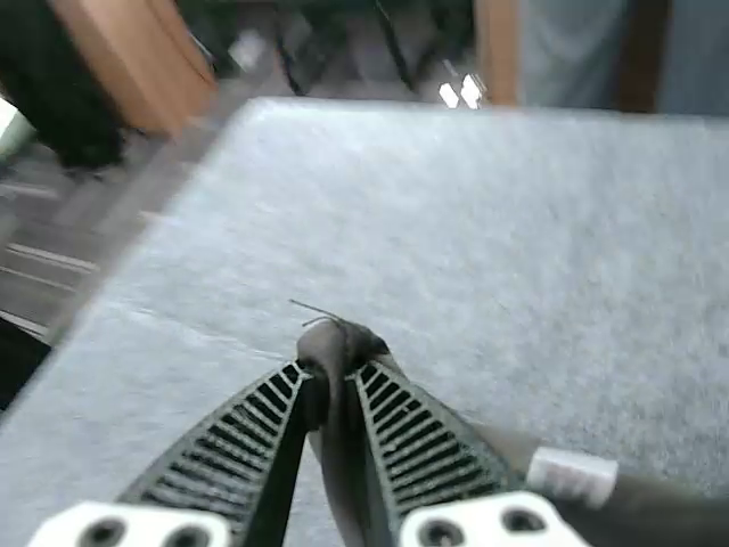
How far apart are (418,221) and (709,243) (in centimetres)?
20.3

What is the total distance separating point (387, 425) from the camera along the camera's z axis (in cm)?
10.2

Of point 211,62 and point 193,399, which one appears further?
point 211,62

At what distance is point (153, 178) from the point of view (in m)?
1.818

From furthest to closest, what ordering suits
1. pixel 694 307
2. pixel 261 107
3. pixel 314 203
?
pixel 261 107
pixel 314 203
pixel 694 307

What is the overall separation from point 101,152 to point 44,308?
2.158 feet

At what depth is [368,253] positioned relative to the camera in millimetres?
424

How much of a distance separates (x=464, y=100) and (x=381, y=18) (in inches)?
15.36

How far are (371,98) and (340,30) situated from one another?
0.448 metres

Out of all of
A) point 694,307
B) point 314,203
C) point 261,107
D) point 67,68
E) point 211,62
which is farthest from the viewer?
point 211,62

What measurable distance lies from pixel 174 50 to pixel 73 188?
2.049ft

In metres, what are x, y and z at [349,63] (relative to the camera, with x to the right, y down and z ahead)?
(-0.013, -0.734, 1.862)

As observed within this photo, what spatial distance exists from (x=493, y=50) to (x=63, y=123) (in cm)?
147.7

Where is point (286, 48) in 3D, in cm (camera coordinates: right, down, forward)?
(-25.6, -85.0, 201.1)

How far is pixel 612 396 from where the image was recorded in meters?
0.311

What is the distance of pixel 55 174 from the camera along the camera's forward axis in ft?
6.596

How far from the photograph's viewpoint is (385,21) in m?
1.666

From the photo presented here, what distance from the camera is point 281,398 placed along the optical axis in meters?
0.110

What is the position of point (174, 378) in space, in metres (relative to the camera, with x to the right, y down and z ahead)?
(-0.138, 0.085, 0.404)

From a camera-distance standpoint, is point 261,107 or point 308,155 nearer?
point 308,155

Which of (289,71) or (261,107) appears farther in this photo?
(289,71)

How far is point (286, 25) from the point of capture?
2099 mm

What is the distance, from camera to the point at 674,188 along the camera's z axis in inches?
15.06
